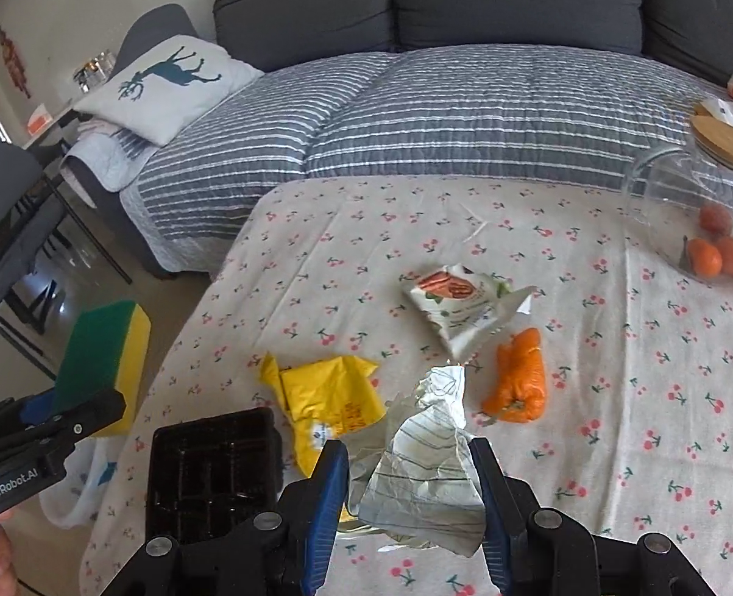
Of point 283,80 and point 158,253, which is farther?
point 158,253

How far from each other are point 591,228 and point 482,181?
13.1 cm

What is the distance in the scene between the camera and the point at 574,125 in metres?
0.349

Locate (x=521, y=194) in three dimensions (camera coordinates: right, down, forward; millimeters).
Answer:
(156, -111, 356)

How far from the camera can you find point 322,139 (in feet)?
1.679

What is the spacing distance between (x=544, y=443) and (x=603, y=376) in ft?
0.213

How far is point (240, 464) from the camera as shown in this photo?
0.778 feet

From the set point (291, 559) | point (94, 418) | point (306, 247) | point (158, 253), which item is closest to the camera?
point (291, 559)

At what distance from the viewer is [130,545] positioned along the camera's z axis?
8.85 inches

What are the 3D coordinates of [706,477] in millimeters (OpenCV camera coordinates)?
(217, 107, 145)

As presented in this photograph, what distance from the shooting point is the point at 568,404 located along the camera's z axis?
21.6 cm

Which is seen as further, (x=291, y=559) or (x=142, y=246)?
(x=142, y=246)

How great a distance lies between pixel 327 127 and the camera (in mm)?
524

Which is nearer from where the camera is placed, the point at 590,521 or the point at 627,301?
the point at 590,521

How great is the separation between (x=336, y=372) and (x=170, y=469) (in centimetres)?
15.9

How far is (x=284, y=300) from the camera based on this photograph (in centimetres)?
35.1

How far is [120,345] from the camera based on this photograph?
0.199 m

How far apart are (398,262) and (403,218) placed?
64mm

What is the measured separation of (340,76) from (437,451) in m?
0.788

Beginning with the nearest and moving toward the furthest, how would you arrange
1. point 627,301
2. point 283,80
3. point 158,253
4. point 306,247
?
point 627,301 < point 306,247 < point 283,80 < point 158,253

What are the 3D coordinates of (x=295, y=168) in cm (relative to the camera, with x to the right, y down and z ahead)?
(-10.6, -19.1, 52.5)

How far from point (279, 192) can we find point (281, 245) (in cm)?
11.0

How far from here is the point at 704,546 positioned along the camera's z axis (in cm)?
11.7
